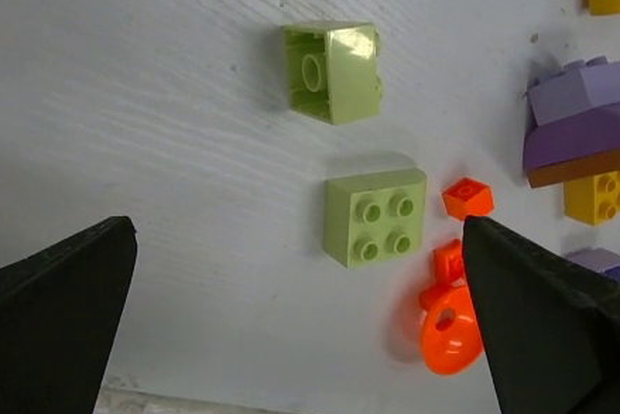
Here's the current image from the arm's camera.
With the camera held level facing south, which way from centre lies the yellow brick seen at (596, 198), east or west?

west

In a re-render with exponential distance fog, which would show weaker contrast, the yellow brick seen at (596, 198) or the small lime green brick seen at (332, 57)?

the yellow brick

If this shot were printed on clear film and looked at from the front, would the yellow brick seen at (596, 198) appear on the right or left of the small lime-green plastic brick seen at (373, 209)?

right

Reading the picture downward from its upper edge, which comes last, the small lime-green plastic brick seen at (373, 209) or the small lime green brick seen at (332, 57)?

the small lime-green plastic brick

